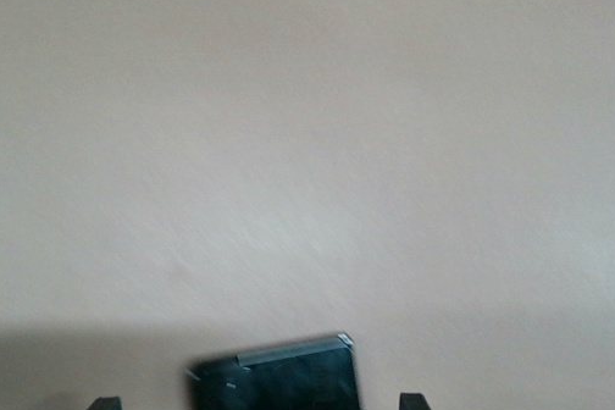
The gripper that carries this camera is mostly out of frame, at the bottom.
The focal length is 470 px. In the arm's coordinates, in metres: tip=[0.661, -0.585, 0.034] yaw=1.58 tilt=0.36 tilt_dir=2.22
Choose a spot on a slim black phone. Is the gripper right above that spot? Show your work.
Slim black phone: pixel (277, 409)
Going straight down, the gripper lands at: (243, 384)
Gap right in the picture ≈ 0.015 m
Gap up in the picture ≈ -0.011 m
Picture right, in the arm's axes = (cos(yaw), sin(yaw)) = (cos(1.58), sin(1.58)) = (-0.009, 1.000)
Picture up, in the arm's axes = (-sin(yaw), cos(yaw)) = (-1.000, -0.009)
Move = gap right × picture right + gap up × picture up = 0.015 × (-0.009, 1.000) + (-0.011) × (-1.000, -0.009) = (0.011, 0.015) m
Goal = tip + move = (0.661, -0.585) + (0.011, 0.015) = (0.672, -0.570) m
Length of the move = √(0.011² + 0.015²) = 0.019 m
Lined up (within 0.02 m)? 0.019 < 0.02, so yes
